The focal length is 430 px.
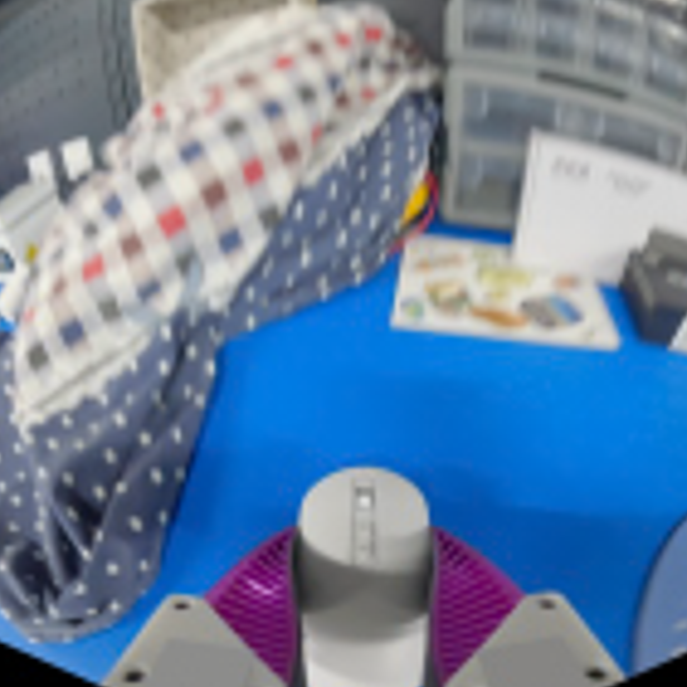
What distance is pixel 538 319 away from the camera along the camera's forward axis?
0.356 meters

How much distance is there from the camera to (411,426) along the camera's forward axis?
11.18 inches

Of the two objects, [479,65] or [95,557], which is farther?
[479,65]

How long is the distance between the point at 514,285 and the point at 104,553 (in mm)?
402

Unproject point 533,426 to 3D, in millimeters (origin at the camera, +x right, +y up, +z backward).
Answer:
(134, -57, -275)

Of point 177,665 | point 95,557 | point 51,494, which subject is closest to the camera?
point 177,665

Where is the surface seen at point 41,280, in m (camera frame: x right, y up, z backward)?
(-0.243, 0.055, -0.276)

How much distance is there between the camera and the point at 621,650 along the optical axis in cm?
15.1

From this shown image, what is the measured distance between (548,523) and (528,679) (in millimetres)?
192

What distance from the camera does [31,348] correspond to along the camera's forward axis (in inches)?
10.17

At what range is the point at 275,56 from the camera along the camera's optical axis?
0.993ft

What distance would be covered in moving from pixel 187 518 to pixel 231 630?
0.593 feet

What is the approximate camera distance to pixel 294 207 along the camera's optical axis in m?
0.332

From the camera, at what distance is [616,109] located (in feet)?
1.053

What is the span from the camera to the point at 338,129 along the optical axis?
35.7cm

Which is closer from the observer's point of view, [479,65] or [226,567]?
[226,567]

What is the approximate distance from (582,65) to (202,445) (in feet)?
1.603

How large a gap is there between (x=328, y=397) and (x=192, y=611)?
0.737ft

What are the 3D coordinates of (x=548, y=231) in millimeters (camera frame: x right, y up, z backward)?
(201, 114, -379)

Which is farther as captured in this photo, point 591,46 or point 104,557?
point 591,46

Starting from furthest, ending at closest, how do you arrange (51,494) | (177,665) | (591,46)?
(591,46) > (51,494) > (177,665)

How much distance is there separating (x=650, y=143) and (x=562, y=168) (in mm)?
137

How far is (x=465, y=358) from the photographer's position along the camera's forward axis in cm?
32.7
